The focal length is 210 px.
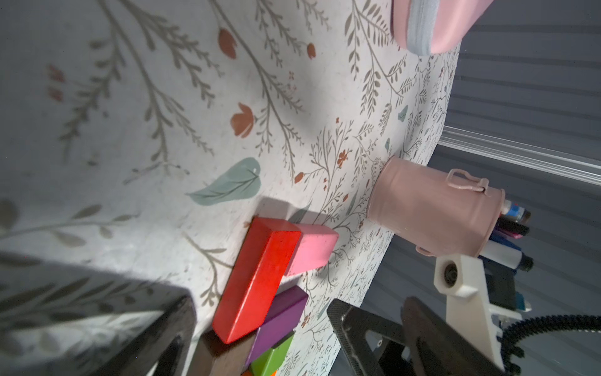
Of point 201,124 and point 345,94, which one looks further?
point 345,94

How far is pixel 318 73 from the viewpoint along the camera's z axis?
0.343ft

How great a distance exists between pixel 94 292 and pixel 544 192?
0.773 m

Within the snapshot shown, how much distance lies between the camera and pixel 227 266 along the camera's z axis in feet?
0.342

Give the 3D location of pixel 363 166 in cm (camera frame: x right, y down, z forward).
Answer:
(6.0, -1.9, 20.0)

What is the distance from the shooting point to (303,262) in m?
0.138

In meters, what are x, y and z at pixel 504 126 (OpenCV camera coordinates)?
(0.487, -0.138, 0.502)

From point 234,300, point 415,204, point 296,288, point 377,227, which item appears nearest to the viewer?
point 234,300

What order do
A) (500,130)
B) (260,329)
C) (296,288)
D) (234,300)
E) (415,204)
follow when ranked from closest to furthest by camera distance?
(234,300), (260,329), (296,288), (415,204), (500,130)

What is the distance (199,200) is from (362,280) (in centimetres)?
42.6

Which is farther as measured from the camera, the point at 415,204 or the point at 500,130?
the point at 500,130

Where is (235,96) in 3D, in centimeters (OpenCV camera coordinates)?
(-2.3, -3.1, 7.5)

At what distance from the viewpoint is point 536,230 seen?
19.02 inches

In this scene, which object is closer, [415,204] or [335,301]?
[335,301]

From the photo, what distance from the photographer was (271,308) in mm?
144

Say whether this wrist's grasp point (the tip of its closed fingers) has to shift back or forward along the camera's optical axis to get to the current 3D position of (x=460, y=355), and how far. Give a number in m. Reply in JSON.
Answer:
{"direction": "back", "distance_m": 0.033}

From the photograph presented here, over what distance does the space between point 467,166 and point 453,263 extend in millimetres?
538

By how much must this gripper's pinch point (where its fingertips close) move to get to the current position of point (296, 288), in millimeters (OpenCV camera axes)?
(-3, 28, 81)

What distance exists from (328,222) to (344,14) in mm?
135

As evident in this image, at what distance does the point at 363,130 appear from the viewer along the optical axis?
171 mm

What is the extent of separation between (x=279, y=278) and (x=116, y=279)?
74mm

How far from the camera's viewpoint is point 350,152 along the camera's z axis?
0.167 metres

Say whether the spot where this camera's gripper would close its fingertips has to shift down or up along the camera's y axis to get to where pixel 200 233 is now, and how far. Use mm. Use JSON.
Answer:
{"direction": "up", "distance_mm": 33}

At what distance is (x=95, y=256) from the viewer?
0.060 metres

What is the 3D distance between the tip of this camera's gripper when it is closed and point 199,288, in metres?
0.046

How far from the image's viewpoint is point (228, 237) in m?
0.098

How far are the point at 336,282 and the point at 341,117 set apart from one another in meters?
0.213
